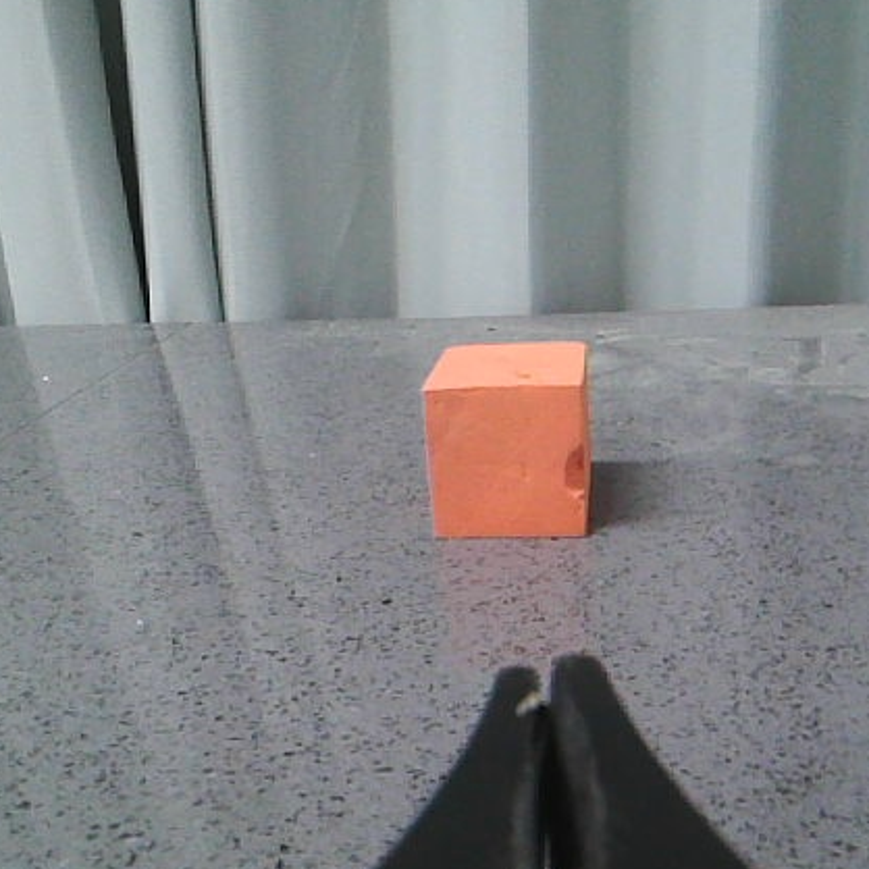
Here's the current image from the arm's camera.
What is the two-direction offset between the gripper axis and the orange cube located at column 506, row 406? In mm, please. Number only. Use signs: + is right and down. -19, 42
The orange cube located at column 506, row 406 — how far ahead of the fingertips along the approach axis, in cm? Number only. 26.1
